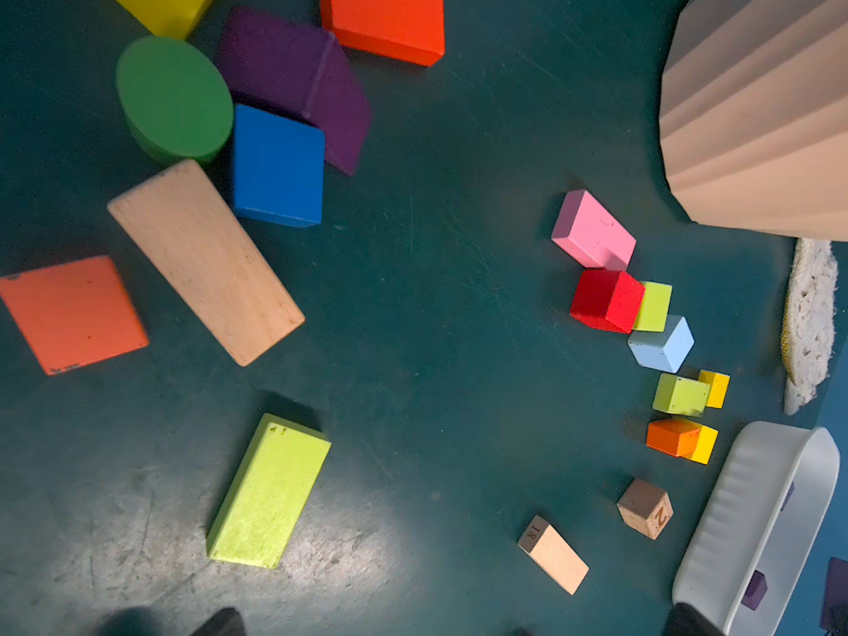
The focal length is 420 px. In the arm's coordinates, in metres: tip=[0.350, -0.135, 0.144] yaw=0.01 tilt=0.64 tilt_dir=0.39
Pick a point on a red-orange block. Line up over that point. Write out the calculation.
Red-orange block: at (69, 302)
Spot straight below the gripper: (306, 442)
Offset right in the image: about -0.069 m
Offset up in the image: about 0.062 m
Image right, in the arm's axes = (cos(yaw), sin(yaw)) = (cos(0.01), sin(0.01)) = (1.000, 0.010)
Image up, in the arm's axes = (-sin(yaw), cos(yaw)) = (-0.010, 1.000)
Move = offset right * image right + offset up * image up = -0.069 * (1.000, 0.010) + 0.062 * (-0.010, 1.000) = (-0.070, 0.061) m
New position = tip + move = (0.350, -0.135) + (-0.070, 0.061) = (0.280, -0.074) m
Length of the move = sqrt((-0.070)^2 + 0.061^2) = 0.093 m
Lined up before moving (within 0.02 m)? 0.093 >= 0.02, so no
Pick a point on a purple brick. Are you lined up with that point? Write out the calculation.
Purple brick: at (283, 64)
Spot straight below the gripper: (306, 442)
Offset right in the image: about 0.002 m
Offset up in the image: about 0.136 m
Image right, in the arm's axes = (cos(yaw), sin(yaw)) = (cos(0.01), sin(0.01)) = (1.000, 0.010)
Image up, in the arm's axes = (-sin(yaw), cos(yaw)) = (-0.010, 1.000)
Move = offset right * image right + offset up * image up = 0.002 * (1.000, 0.010) + 0.136 * (-0.010, 1.000) = (0.001, 0.136) m
New position = tip + move = (0.350, -0.135) + (0.001, 0.136) = (0.351, 0.001) m
Length of the move = sqrt(0.001^2 + 0.136^2) = 0.136 m
Lined up (within 0.02 m)? 0.136 >= 0.02, so no
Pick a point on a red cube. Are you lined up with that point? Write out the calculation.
Red cube: at (609, 294)
Spot straight below the gripper: (306, 442)
Offset right in the image: about 0.182 m
Offset up in the image: about 0.052 m
Image right, in the arm's axes = (cos(yaw), sin(yaw)) = (cos(0.01), sin(0.01)) = (1.000, 0.010)
Image up, in the arm's axes = (-sin(yaw), cos(yaw)) = (-0.010, 1.000)
Move = offset right * image right + offset up * image up = 0.182 * (1.000, 0.010) + 0.052 * (-0.010, 1.000) = (0.181, 0.054) m
New position = tip + move = (0.350, -0.135) + (0.181, 0.054) = (0.531, -0.081) m
Length of the move = sqrt(0.181^2 + 0.054^2) = 0.189 m
Lined up (within 0.02 m)? 0.189 >= 0.02, so no
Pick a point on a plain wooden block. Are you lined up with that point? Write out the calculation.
Plain wooden block: at (174, 215)
Spot straight below the gripper: (306, 442)
Offset right in the image: about -0.038 m
Offset up in the image: about 0.086 m
Image right, in the arm's axes = (cos(yaw), sin(yaw)) = (cos(0.01), sin(0.01)) = (1.000, 0.010)
Image up, in the arm's axes = (-sin(yaw), cos(yaw)) = (-0.010, 1.000)
Move = offset right * image right + offset up * image up = -0.038 * (1.000, 0.010) + 0.086 * (-0.010, 1.000) = (-0.039, 0.086) m
New position = tip + move = (0.350, -0.135) + (-0.039, 0.086) = (0.311, -0.049) m
Length of the move = sqrt((-0.039)^2 + 0.086^2) = 0.094 m
Lined up (within 0.02 m)? 0.094 >= 0.02, so no
